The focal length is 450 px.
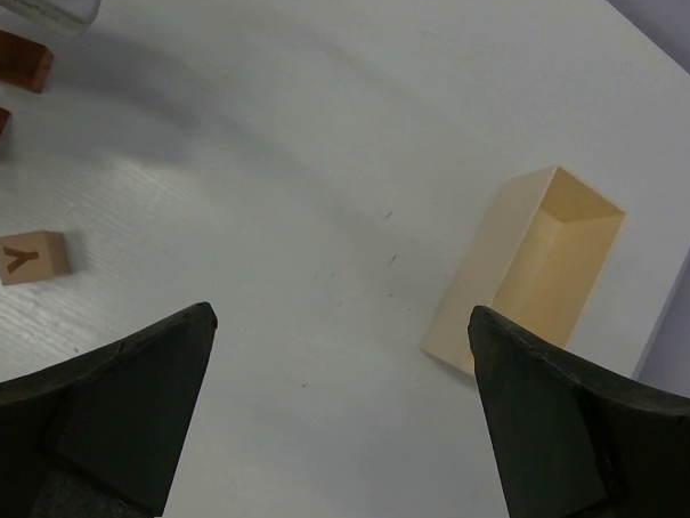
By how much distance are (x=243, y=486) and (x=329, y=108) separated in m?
0.300

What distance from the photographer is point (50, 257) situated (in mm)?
287

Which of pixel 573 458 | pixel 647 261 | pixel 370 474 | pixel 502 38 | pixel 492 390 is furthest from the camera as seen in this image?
pixel 647 261

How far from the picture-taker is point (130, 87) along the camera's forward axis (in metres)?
0.325

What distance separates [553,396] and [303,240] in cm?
28.1

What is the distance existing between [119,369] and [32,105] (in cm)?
30.3

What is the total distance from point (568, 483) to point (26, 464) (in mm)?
89

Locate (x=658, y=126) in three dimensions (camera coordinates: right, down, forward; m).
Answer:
(0.310, -0.131, 0.431)

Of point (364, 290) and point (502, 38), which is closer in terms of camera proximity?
point (364, 290)

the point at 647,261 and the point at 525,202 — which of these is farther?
the point at 647,261

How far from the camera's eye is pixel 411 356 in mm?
372

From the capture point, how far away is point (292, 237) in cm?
35.0

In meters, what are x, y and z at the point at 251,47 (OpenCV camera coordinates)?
(-0.072, -0.162, 0.344)

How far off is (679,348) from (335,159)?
0.389 metres

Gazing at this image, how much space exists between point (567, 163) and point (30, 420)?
0.438 metres

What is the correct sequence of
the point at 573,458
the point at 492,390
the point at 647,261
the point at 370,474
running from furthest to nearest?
the point at 647,261 → the point at 370,474 → the point at 492,390 → the point at 573,458

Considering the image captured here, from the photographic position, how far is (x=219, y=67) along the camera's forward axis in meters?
0.339

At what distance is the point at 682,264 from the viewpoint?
43.9 centimetres

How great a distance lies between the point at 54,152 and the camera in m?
0.314

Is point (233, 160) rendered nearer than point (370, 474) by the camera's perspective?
Yes

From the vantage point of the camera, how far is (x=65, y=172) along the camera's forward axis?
31.5 cm

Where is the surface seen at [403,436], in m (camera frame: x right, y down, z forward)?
(0.048, 0.147, 0.370)

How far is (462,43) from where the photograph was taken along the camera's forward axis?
1.258ft
